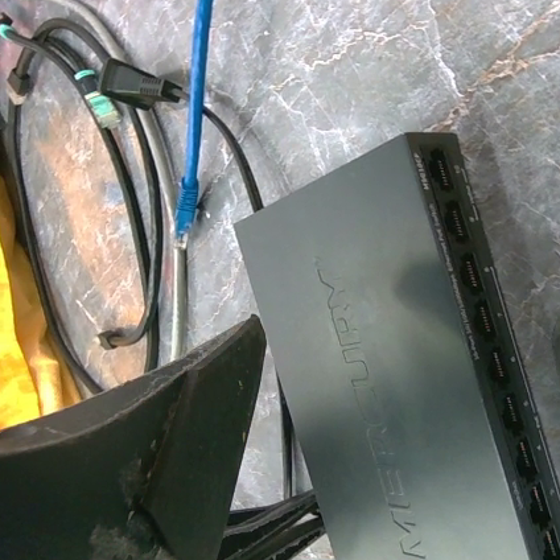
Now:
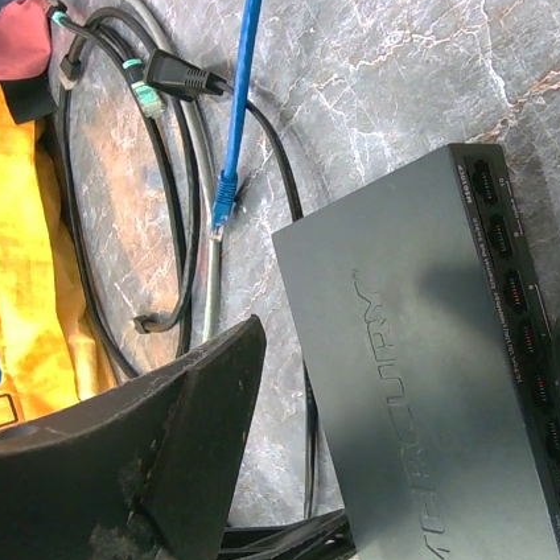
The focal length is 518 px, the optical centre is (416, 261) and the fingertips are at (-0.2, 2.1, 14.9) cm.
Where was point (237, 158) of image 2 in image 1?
[197, 163]
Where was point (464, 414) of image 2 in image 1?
[425, 392]
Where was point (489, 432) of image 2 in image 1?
[449, 408]
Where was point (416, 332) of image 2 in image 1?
[378, 315]
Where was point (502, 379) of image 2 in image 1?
[460, 358]
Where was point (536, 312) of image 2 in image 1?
[492, 293]
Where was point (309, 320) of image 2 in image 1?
[274, 309]
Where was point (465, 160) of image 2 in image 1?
[421, 148]
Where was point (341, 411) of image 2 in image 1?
[308, 396]
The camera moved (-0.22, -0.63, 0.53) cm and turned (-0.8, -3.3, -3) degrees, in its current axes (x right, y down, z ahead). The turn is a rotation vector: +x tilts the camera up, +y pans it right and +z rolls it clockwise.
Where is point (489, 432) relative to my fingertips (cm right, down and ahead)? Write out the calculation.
Match in image 1: (449, 408)
Lens distortion: small
Corrected for the turn = (449, 408) rotated by (0.8, 3.3, 3) degrees = (471, 403)
Parallax in y = 403 - 432 = -29 px
Pixels from centre = 403 - 261 = 142 px
Depth = (focal length · move down - pixels from centre · move ahead) / parallax = (518 · (-0.63) - 142 · 0.53) / (-29) = (-326.34 - 75.26) / (-29) = -401.6 / (-29) = 13.8 cm
Right of the camera = (x - centre x) · depth / focal length = (489 - 416) · 13.8 / 518 = 1.9 cm
Down from the camera = (y - centre y) · depth / focal length = (432 - 261) · 13.8 / 518 = 4.6 cm
From the fingertips = (right, down, depth) - fingertips = (1.9, 4.6, 13.8) - (-0.2, 2.1, 14.9) = (2.1, 2.5, -1.1) cm
Between the fingers? maybe
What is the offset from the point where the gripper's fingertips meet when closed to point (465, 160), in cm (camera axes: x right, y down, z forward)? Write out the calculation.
Match in image 1: (421, 148)
Lens distortion: small
Corrected for the turn = (421, 148) rotated by (0.8, 3.3, 3) degrees = (457, 141)
Parallax in y = 141 - 160 = -19 px
Pixels from centre = 141 - 261 = -120 px
Depth = (focal length · move down - pixels from centre · move ahead) / parallax = (518 · (-0.63) - (-120) · 0.53) / (-19) = (-326.34 - (-63.6)) / (-19) = -262.74 / (-19) = 13.8 cm
Right of the camera = (x - centre x) · depth / focal length = (465 - 416) · 13.8 / 518 = 1.3 cm
Down from the camera = (y - centre y) · depth / focal length = (160 - 261) · 13.8 / 518 = -2.7 cm
From the fingertips = (right, down, depth) - fingertips = (1.3, -2.7, 13.8) - (-0.2, 2.1, 14.9) = (1.5, -4.8, -1.1) cm
Between the fingers? no
